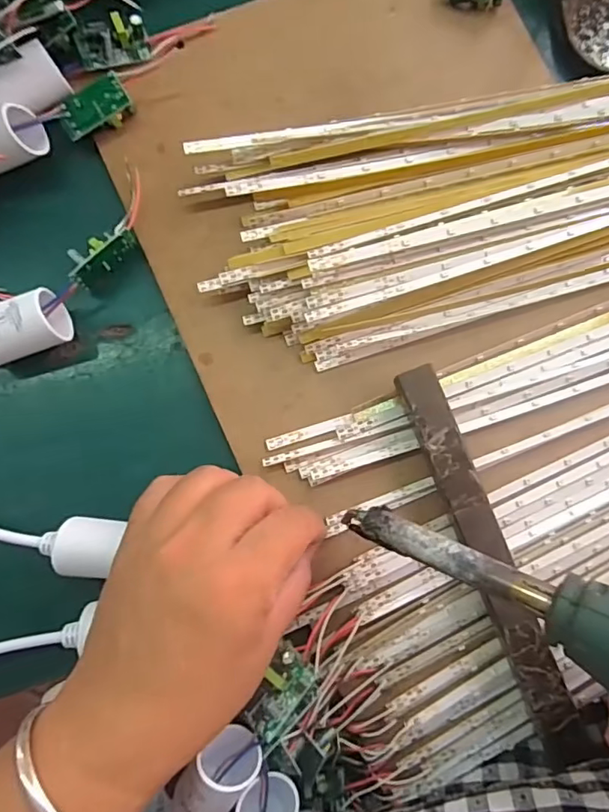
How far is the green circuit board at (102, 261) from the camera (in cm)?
27.7
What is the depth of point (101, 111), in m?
0.28
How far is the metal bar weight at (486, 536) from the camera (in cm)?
26.7
